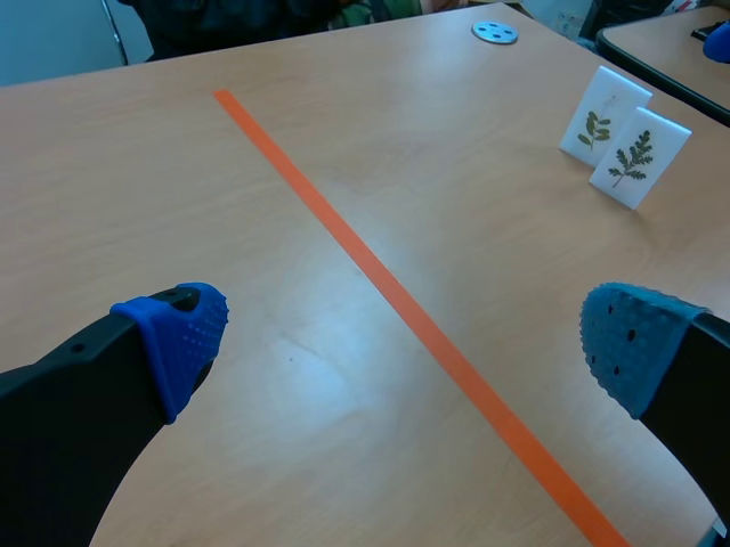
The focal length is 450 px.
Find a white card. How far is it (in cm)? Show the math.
Pixel: (611, 96)
Endpoints: (581, 159), (626, 79)
Size in pixels = sqrt((626 - 581)**2 + (159 - 79)**2) = 92 px
Real size ~ 9.0 cm
Distance = focal length * real size / size in pixels = 450 * 9.0 / 92 = 44.0 cm
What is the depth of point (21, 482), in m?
0.060
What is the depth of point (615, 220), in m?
0.448
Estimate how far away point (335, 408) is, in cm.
29.4
